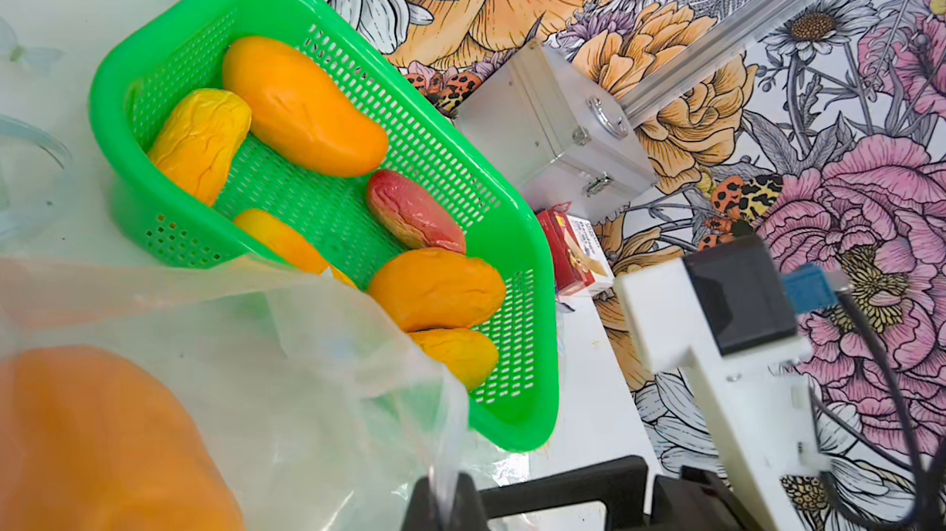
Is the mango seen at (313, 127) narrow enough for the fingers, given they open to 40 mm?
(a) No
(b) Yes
a
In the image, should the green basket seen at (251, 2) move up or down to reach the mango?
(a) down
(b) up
a
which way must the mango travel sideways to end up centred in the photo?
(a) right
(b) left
a
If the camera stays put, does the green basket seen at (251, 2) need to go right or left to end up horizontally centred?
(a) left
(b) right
b
